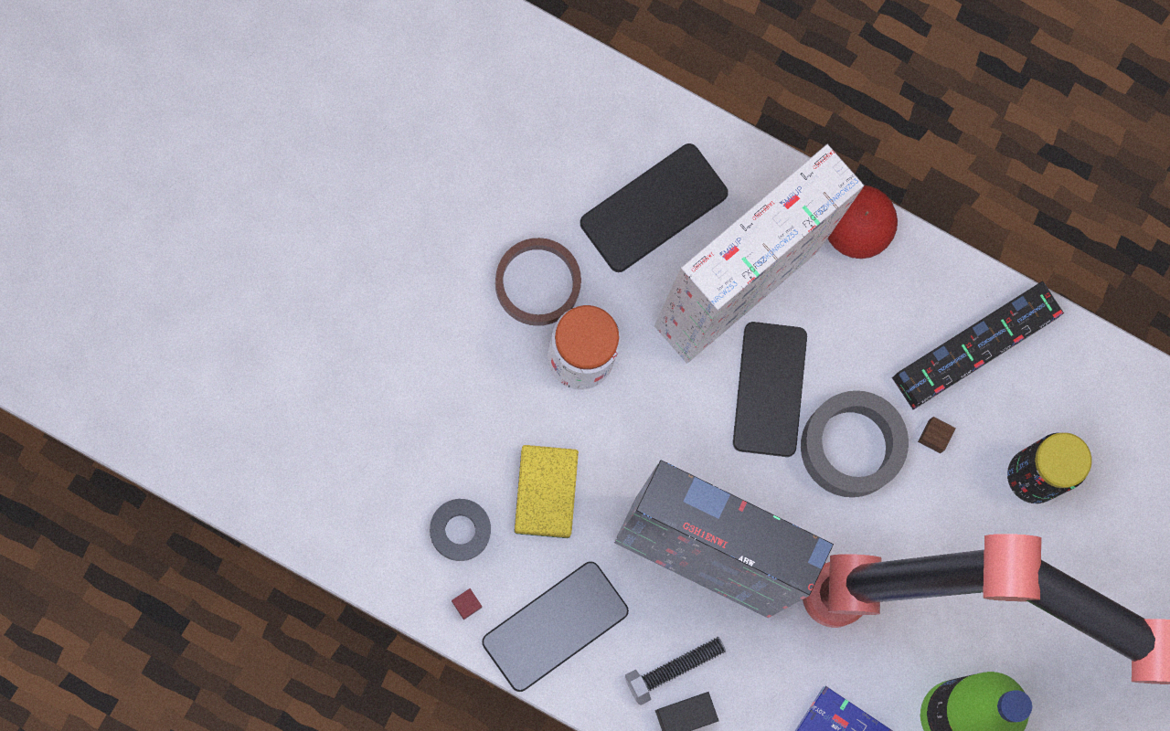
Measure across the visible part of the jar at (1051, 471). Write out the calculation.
Real size ≈ 5.9 cm
Edge pixels: (1036, 442), (1062, 493)
Size in pixels = √((1062 - 1036)² + (493 - 442)²) = 57 px
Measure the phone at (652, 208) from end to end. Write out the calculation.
Real size ≈ 15.5 cm
Edge pixels: (596, 248), (711, 167)
Size in pixels = √((711 - 596)² + (248 - 167)²) = 141 px
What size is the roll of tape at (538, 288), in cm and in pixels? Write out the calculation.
Real size ≈ 9.6 cm
Edge pixels: (538, 238), (538, 325)
Size in pixels = 325 - 238 = 87 px
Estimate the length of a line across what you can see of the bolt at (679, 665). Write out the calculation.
Real size ≈ 10.9 cm
Edge pixels: (631, 690), (722, 644)
Size in pixels = √((722 - 631)² + (690 - 644)²) = 102 px
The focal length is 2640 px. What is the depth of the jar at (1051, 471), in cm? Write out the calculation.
Distance = focal length × real size / size in pixels = 2640 × 5.9 / 57 = 273.3 cm
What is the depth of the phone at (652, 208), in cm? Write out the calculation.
Distance = focal length × real size / size in pixels = 2640 × 15.5 / 141 = 290.2 cm
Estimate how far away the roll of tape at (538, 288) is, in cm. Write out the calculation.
Distance = focal length × real size / size in pixels = 2640 × 9.6 / 87 = 291.3 cm
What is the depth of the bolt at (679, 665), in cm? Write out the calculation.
Distance = focal length × real size / size in pixels = 2640 × 10.9 / 102 = 282.1 cm
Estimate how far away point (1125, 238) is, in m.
3.546
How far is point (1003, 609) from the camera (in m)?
2.822
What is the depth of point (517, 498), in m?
2.784
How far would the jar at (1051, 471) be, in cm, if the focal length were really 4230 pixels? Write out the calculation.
Distance = focal length × real size / size in pixels = 4230 × 5.9 / 57 = 437.8 cm
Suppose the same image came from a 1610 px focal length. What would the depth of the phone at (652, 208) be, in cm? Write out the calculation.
Distance = focal length × real size / size in pixels = 1610 × 15.5 / 141 = 177.0 cm
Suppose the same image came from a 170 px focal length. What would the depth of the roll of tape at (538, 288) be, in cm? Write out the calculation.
Distance = focal length × real size / size in pixels = 170 × 9.6 / 87 = 18.8 cm
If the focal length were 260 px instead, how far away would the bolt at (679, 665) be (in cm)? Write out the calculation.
Distance = focal length × real size / size in pixels = 260 × 10.9 / 102 = 27.8 cm
